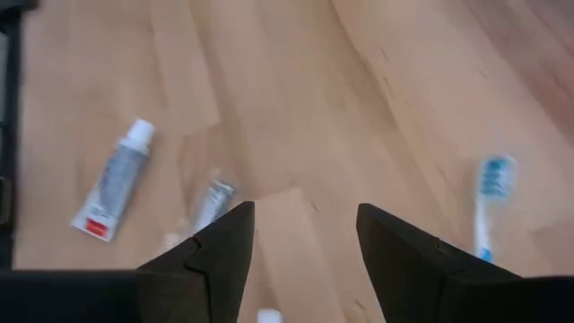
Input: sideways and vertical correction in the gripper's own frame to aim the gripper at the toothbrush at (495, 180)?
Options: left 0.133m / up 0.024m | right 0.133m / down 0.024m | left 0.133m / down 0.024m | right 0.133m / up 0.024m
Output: right 0.133m / down 0.024m
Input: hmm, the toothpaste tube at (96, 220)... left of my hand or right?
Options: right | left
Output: left
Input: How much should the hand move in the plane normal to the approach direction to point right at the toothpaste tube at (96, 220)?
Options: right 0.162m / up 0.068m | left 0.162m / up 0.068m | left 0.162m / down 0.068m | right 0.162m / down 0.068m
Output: left 0.162m / down 0.068m
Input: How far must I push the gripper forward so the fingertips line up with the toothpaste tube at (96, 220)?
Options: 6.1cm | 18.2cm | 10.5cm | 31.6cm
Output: 10.5cm
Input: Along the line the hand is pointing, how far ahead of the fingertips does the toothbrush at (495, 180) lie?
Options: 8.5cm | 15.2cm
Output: 8.5cm
